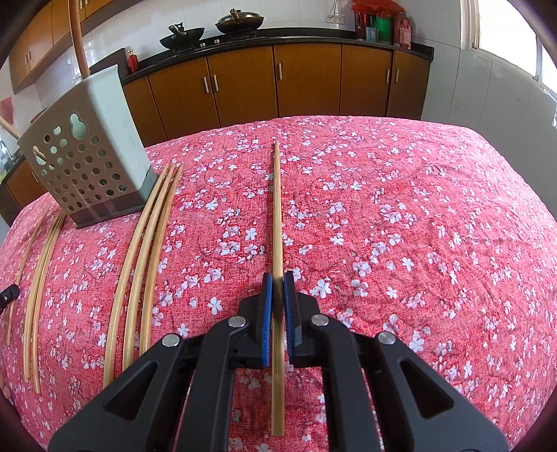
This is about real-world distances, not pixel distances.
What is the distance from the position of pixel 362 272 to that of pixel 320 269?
0.028 meters

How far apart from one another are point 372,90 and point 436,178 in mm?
1358

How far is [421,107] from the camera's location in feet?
4.022

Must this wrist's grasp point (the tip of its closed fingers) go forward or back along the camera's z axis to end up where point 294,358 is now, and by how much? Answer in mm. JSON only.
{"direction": "back", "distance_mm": 68}

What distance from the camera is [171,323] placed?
11.3 cm

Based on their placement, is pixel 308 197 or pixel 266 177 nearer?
pixel 308 197

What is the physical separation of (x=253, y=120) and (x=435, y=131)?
117.7cm

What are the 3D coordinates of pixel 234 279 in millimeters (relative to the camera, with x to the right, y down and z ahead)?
(-28, 34, 132)

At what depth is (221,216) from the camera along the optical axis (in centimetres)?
16.9

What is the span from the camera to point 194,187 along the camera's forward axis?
0.655ft

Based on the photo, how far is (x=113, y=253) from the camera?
149 mm

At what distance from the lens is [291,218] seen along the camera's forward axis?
16.3cm

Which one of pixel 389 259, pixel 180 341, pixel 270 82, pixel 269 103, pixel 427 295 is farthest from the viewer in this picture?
pixel 269 103

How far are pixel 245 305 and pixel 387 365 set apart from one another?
6.4 cm

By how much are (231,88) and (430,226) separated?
50.44 inches

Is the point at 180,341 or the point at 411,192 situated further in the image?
the point at 411,192

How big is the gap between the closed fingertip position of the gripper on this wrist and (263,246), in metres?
0.031

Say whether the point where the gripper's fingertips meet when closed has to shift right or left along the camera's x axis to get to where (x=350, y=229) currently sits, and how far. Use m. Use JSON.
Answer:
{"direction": "right", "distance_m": 0.052}

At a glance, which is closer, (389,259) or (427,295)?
(427,295)

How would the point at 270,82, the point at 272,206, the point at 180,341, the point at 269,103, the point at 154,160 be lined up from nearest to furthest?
the point at 180,341
the point at 272,206
the point at 154,160
the point at 270,82
the point at 269,103

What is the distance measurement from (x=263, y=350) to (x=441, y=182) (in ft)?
0.799

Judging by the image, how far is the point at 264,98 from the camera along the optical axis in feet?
3.753

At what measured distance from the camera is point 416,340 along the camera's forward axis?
9.3 cm

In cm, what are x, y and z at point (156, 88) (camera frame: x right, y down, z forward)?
(-72.9, -82.2, 93.9)

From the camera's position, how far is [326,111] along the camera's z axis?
1.256 meters

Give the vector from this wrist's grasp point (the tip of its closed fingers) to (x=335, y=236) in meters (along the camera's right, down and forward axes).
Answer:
(0.039, -0.029, 0.019)

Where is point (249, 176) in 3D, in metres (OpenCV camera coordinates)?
(-0.027, -0.047, 0.201)
